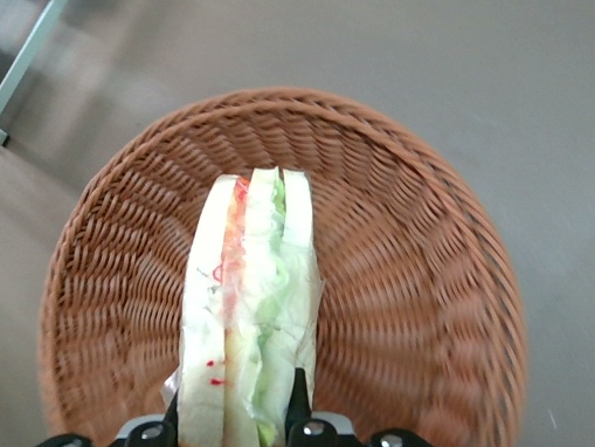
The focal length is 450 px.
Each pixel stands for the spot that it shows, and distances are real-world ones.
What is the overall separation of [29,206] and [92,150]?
0.249 feet

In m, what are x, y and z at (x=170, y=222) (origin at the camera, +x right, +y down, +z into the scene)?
(-0.094, 0.000, 0.331)

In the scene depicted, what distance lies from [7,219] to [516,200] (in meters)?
0.401

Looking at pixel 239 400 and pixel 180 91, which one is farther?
pixel 180 91

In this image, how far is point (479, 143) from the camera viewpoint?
0.304 metres

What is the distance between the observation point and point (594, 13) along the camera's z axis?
0.301m

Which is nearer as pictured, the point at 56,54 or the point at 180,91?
the point at 180,91

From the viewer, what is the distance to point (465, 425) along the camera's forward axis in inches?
9.39

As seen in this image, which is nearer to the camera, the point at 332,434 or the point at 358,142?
the point at 332,434

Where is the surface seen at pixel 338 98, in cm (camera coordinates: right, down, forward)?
(2.4, -7.3, 26.8)

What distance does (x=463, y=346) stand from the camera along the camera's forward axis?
0.255 m

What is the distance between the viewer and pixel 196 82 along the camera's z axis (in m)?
0.360

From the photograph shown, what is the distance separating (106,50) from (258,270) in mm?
315

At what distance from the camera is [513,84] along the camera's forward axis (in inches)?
12.01

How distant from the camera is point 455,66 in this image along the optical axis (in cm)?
31.6

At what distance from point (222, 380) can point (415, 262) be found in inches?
7.17

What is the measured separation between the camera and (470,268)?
24.3 centimetres

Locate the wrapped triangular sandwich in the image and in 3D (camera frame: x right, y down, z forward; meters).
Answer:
[246,313], at (-0.017, 0.030, 0.152)
